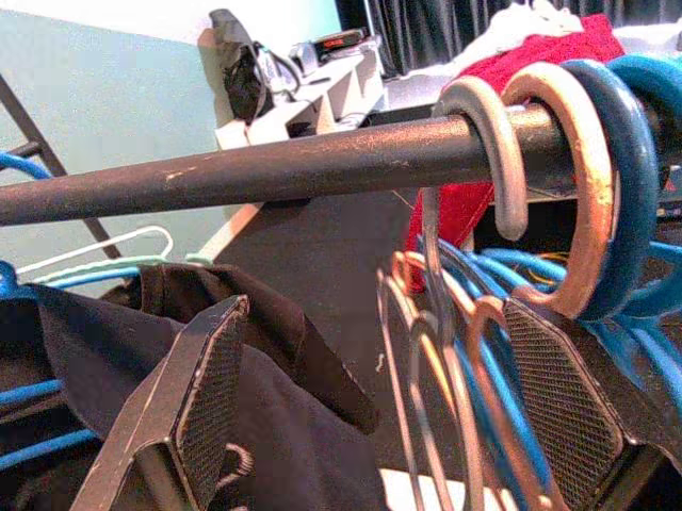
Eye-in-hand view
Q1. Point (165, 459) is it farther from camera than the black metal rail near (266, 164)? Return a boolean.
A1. False

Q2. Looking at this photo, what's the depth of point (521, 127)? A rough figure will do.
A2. It's about 4 in away.

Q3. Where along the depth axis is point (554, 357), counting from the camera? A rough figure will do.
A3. It's about 3 in away.

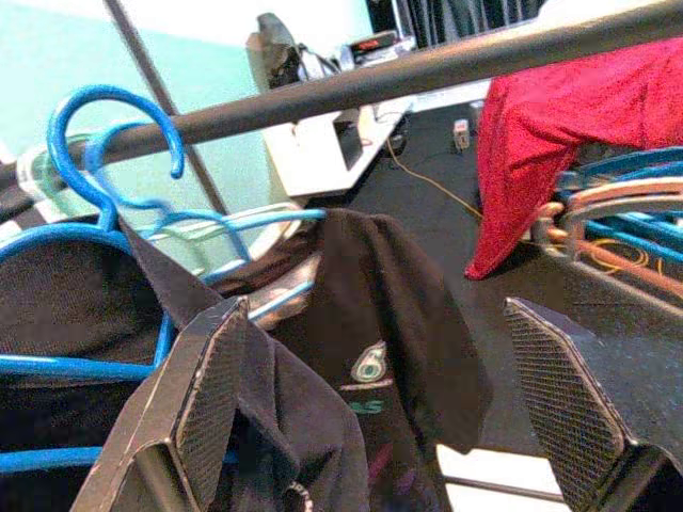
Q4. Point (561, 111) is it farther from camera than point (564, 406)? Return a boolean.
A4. True

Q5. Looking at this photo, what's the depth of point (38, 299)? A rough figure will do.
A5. It's about 7 in away.

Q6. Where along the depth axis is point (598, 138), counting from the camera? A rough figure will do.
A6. It's about 37 in away.

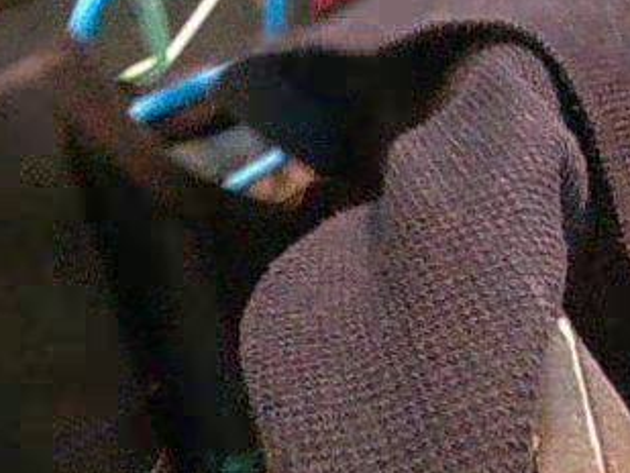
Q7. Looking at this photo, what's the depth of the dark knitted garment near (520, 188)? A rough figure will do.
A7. It's about 3 in away.

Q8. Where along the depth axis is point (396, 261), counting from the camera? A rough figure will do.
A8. It's about 3 in away.

